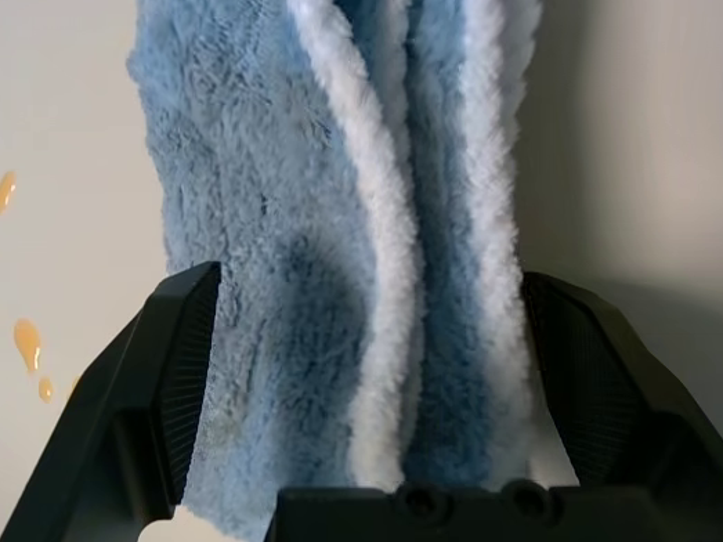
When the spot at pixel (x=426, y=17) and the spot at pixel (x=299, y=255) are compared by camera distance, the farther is the spot at pixel (x=299, y=255).
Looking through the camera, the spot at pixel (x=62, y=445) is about 7.1 centimetres away.
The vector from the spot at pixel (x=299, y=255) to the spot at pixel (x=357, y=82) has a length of 4.6 centimetres.
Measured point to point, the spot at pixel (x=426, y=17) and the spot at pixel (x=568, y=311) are 6.6 centimetres apart.
